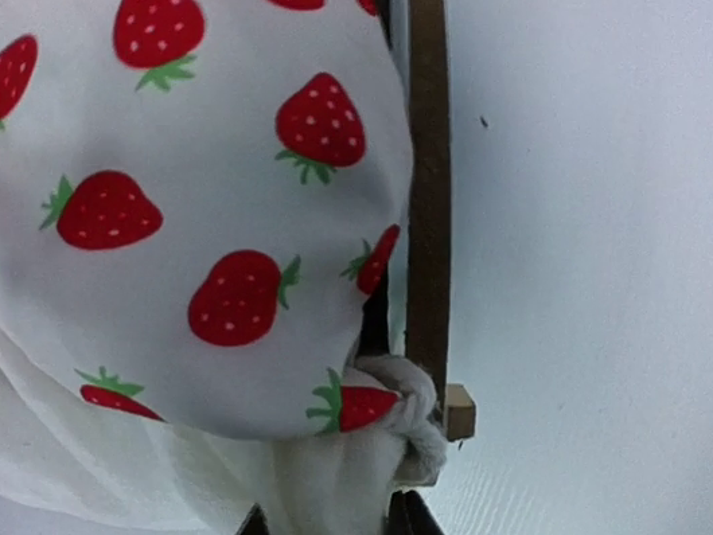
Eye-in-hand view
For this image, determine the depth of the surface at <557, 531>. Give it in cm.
19.2 centimetres.
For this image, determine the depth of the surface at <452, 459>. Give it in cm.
20.1 centimetres.
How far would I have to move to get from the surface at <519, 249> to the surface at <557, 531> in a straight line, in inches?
5.7 inches.
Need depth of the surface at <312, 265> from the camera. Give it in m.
0.075 metres.
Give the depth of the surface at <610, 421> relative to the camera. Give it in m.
0.193 metres.
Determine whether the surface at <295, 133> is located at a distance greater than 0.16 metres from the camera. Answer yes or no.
No.
